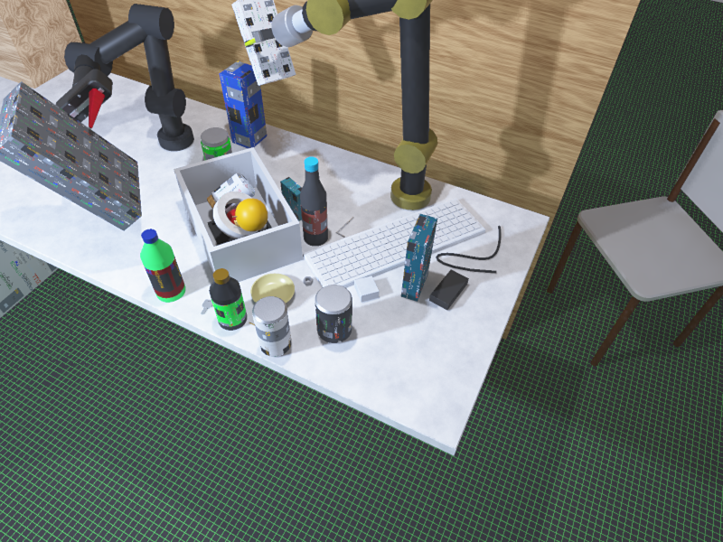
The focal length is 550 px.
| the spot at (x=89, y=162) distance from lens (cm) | 111 |
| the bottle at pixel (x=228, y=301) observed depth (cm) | 108 |
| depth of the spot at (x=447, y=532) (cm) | 176 |
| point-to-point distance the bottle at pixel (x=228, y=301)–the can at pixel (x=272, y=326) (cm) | 12 |
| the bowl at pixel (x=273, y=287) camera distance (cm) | 122 |
